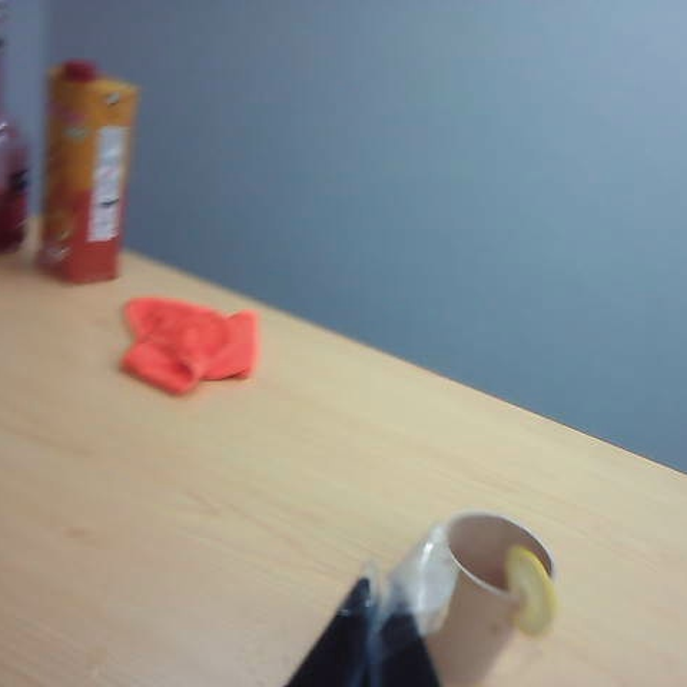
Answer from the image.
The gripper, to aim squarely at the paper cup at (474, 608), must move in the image down.
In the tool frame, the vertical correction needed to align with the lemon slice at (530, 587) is 23 centimeters down.
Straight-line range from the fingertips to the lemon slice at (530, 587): 32 centimeters.
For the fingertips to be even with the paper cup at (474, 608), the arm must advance 21 centimeters.
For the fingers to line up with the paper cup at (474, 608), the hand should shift 3 centimeters to the right.
